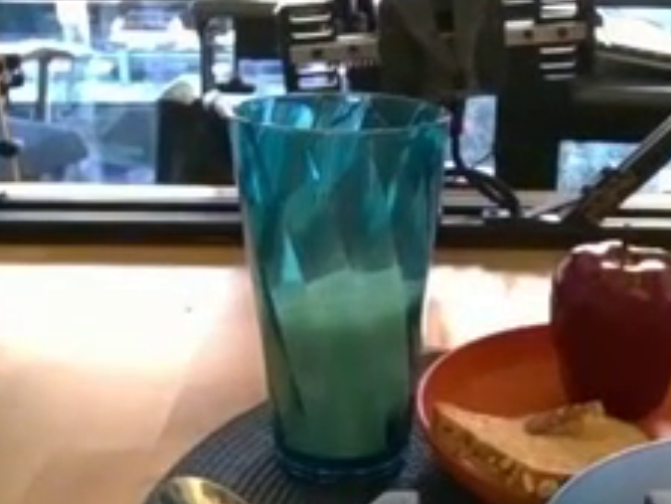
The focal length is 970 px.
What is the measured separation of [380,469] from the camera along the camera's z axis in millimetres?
425

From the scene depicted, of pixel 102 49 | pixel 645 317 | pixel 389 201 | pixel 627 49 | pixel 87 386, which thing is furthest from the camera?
pixel 102 49

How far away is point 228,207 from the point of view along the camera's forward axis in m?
0.80

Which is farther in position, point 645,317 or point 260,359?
point 260,359

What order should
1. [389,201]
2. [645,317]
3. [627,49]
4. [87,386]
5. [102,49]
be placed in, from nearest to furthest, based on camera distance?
[389,201]
[645,317]
[87,386]
[627,49]
[102,49]

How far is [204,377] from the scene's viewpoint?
516 mm

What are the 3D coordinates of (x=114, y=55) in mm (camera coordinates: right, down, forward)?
(-776, -692, 3656)

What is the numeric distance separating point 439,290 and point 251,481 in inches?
10.90

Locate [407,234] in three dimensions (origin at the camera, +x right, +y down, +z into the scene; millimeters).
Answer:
(30, -7, 397)

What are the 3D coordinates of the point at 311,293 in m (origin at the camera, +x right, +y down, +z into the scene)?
(-0.009, 0.018, 0.400)

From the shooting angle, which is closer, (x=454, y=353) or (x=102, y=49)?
(x=454, y=353)

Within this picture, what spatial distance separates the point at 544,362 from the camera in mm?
498

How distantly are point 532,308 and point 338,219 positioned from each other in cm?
28.2

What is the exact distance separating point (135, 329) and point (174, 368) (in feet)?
0.20

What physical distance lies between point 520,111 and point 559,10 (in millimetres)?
535

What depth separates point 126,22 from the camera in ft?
11.97

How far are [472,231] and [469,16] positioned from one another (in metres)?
0.25

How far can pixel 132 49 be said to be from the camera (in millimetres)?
3655

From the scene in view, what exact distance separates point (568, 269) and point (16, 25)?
355.1cm

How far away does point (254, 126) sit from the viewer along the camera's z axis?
380mm

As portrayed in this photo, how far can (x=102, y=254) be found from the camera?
2.380ft

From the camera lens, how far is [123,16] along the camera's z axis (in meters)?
3.64

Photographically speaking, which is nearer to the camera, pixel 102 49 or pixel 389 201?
pixel 389 201
